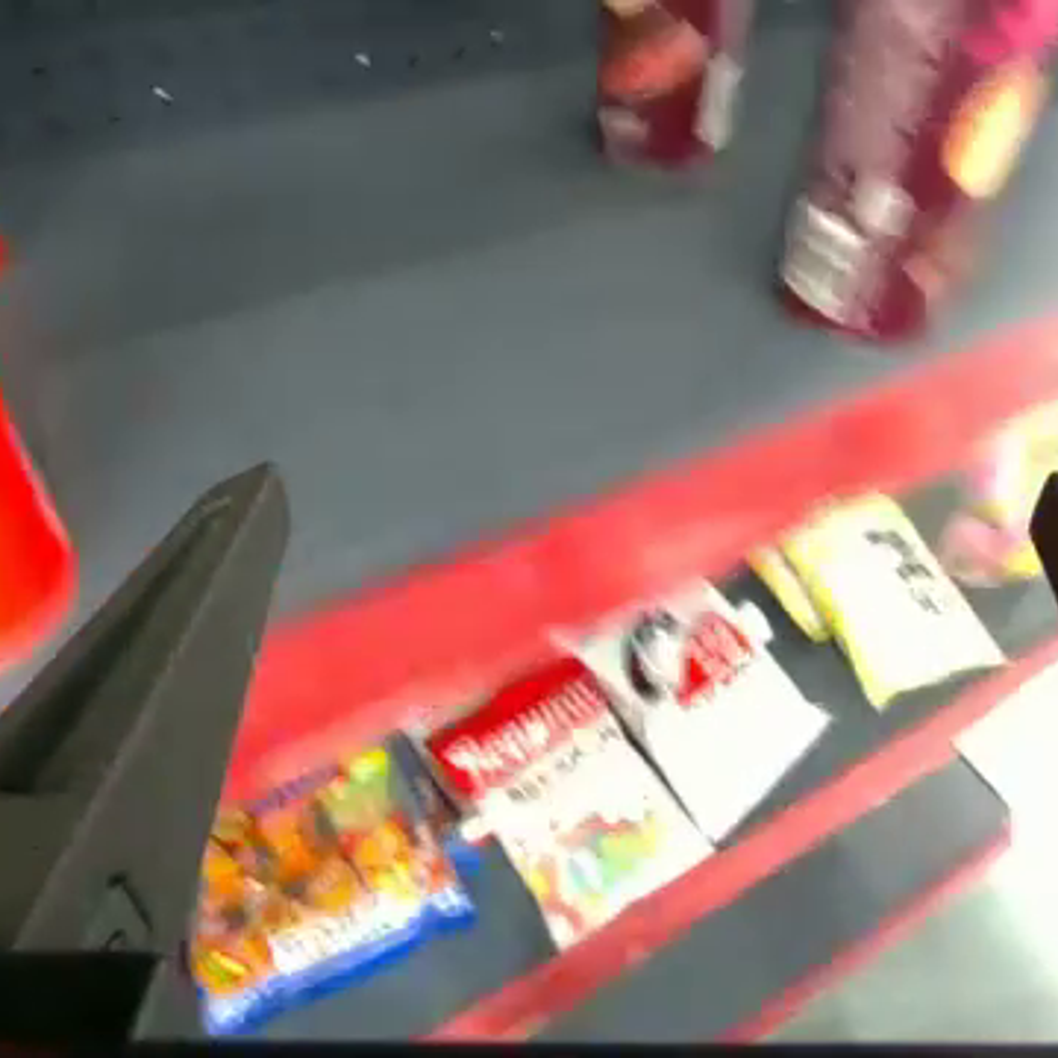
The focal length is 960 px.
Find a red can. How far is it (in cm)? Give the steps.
Location: (671, 39)
Endpoints: (599, 77), (737, 85)
Apparent size = sqrt((737 - 599)^2 + (85 - 77)^2) = 138 px
Actual size: about 6.3 cm
Depth = focal length * actual size / apparent size = 960 * 6.3 / 138 = 43.8 cm
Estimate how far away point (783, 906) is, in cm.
105.8
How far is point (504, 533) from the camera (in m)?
0.275
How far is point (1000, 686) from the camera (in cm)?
79.5
